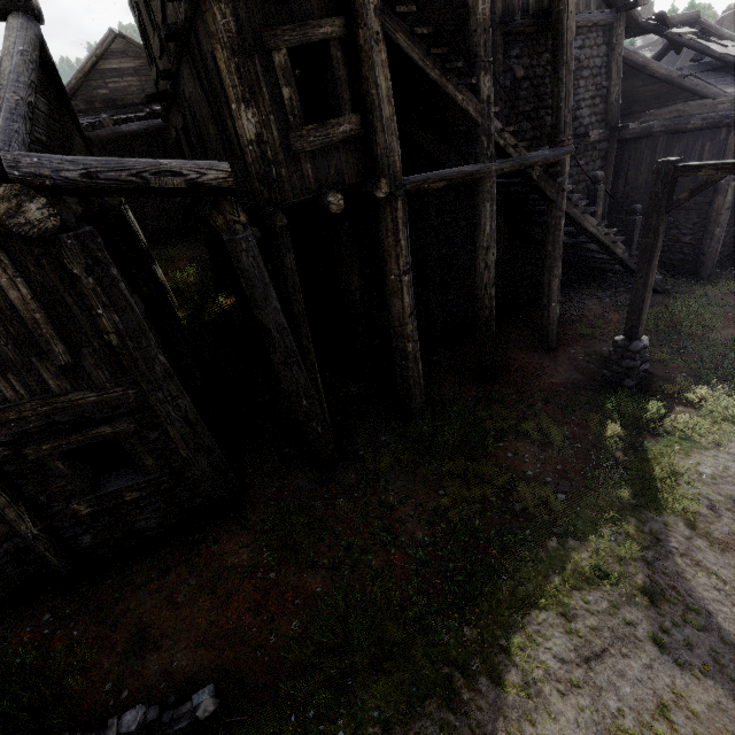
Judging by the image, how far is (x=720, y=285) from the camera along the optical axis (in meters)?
12.4

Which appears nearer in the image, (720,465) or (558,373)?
(720,465)

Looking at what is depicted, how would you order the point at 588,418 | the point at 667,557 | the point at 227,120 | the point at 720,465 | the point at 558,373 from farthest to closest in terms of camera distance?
the point at 558,373 > the point at 588,418 > the point at 720,465 > the point at 227,120 > the point at 667,557

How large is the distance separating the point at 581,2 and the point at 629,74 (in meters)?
5.35

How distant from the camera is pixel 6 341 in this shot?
4.71 m

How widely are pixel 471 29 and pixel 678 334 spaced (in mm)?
9462

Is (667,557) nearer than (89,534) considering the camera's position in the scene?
Yes

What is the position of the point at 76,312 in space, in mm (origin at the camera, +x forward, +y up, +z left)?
(4918, 730, 3896)

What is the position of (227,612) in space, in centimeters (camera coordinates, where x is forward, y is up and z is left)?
(526, -351, 200)

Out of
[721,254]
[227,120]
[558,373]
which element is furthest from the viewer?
[721,254]

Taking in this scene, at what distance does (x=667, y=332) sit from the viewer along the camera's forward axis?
1061 cm

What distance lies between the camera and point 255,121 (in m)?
5.40

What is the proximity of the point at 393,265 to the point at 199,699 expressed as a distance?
696 centimetres

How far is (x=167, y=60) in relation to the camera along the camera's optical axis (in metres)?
8.81

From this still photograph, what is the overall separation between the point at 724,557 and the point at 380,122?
8224 mm

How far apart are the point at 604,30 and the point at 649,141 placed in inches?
192

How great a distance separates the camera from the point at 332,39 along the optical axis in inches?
220

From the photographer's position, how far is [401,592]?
16.3ft

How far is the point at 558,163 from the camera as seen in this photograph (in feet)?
27.7

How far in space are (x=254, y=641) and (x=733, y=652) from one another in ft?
18.4

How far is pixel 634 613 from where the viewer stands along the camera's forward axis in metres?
4.55

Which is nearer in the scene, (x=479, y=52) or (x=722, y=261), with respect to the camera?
(x=479, y=52)

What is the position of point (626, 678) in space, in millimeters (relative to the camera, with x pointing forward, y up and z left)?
(4031, -3408, -2841)
